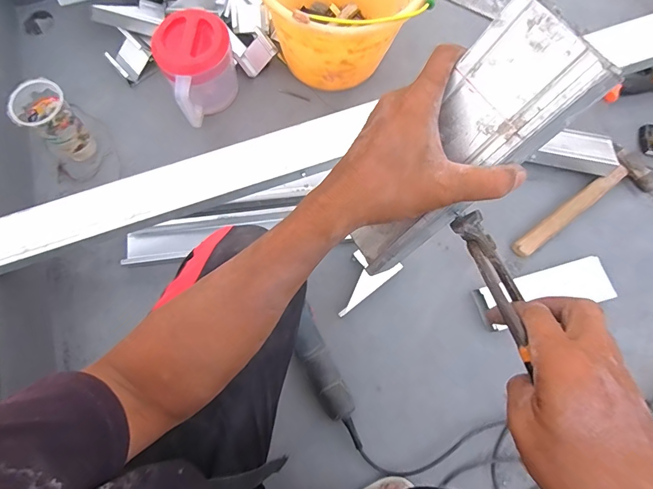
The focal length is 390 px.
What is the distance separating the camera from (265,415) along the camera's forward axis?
420 millimetres

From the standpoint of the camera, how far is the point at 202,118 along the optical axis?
77.9cm

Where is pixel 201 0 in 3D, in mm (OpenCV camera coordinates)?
(-263, -512, 793)

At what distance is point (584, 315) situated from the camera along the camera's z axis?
0.28 m

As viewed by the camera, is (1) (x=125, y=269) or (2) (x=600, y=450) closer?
(2) (x=600, y=450)

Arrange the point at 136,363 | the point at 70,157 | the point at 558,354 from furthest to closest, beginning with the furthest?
1. the point at 70,157
2. the point at 136,363
3. the point at 558,354

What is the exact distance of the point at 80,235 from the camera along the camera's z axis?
551 mm

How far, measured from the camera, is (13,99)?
24.32 inches

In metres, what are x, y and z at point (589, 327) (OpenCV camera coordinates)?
(0.173, 0.055, 0.276)

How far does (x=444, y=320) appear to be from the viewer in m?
0.71

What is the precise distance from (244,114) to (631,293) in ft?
2.65

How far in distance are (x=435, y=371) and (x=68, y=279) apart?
2.168 ft

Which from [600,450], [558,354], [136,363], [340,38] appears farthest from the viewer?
[340,38]

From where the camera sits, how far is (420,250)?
28.94 inches

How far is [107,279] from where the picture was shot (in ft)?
2.26

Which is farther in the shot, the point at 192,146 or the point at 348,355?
the point at 192,146

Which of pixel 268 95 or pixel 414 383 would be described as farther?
pixel 268 95

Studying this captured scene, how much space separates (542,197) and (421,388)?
1.448ft

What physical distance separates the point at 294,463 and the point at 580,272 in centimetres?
59.7

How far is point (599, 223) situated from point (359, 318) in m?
0.49

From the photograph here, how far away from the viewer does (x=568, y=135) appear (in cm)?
78.3

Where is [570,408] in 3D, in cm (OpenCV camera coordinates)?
(13.5, 9.2, 23.2)

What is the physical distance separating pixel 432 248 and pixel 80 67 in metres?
0.81
